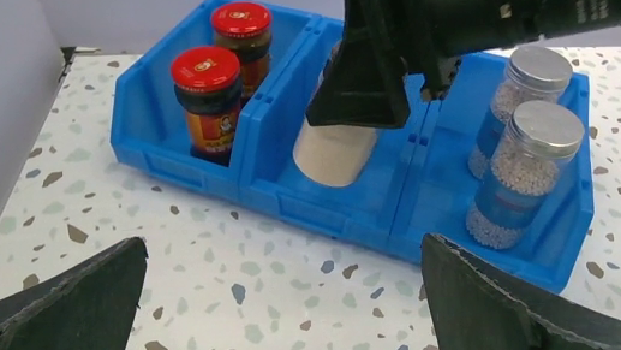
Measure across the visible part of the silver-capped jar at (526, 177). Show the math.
Physical span ≈ 5.6 cm
Edges: (492, 160), (552, 190)
Apparent span = √((552 - 492)² + (190 - 160)²) = 67 px
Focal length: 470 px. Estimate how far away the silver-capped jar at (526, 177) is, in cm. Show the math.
Depth = focal length × physical span / apparent span = 470 × 5.6 / 67 = 39.3 cm
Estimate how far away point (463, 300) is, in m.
0.109
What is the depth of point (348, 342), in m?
0.407
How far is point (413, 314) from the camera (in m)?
0.427
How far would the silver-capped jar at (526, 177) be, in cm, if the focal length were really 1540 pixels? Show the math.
Depth = focal length × physical span / apparent span = 1540 × 5.6 / 67 = 128.7 cm
